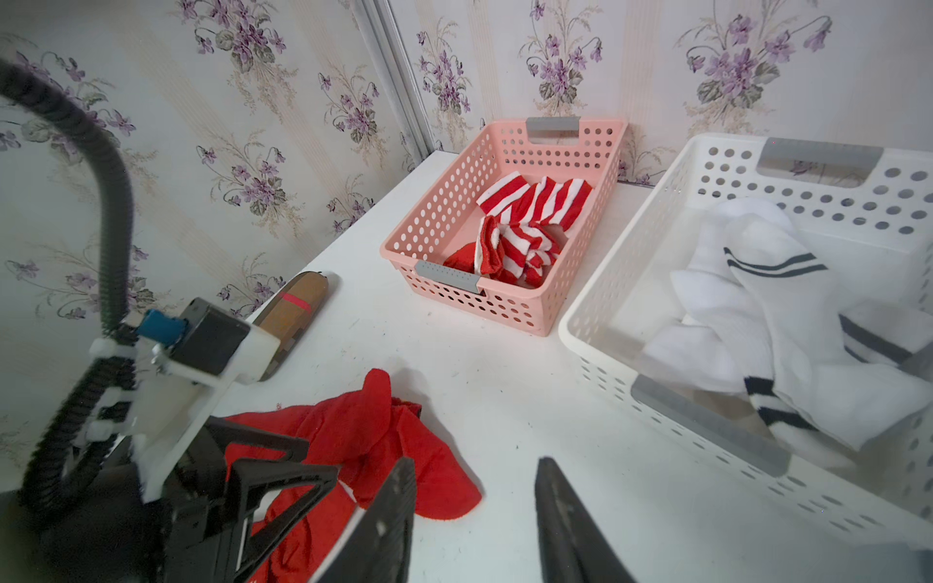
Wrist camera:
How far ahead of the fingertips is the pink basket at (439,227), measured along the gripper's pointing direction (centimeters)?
38.9 cm

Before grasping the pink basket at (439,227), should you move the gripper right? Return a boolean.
false

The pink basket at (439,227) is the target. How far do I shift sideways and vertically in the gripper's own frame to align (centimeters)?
left: 4.7 cm / down: 4.6 cm

